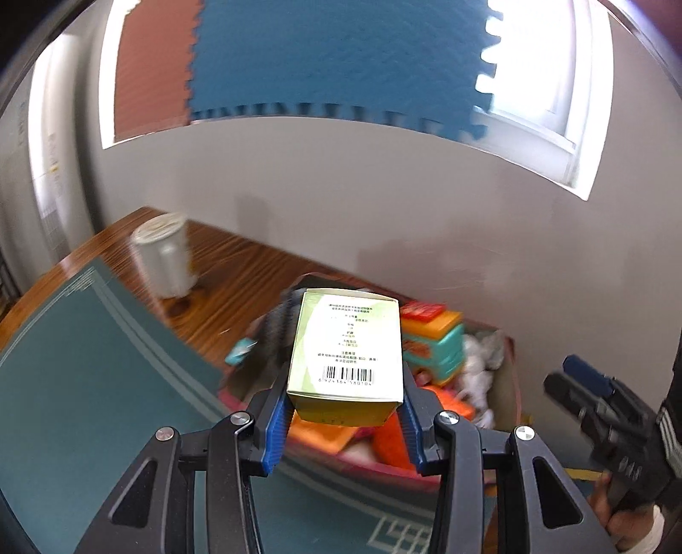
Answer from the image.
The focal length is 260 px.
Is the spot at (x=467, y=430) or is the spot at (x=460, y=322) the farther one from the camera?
the spot at (x=460, y=322)
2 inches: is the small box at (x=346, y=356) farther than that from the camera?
yes
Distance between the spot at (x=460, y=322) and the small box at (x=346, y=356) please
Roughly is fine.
7 inches
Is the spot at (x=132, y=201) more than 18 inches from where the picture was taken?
yes
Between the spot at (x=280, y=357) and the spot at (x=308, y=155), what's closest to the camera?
the spot at (x=280, y=357)
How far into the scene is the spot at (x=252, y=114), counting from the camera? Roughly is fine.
13 inches
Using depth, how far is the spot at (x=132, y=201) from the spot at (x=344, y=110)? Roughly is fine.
31 inches
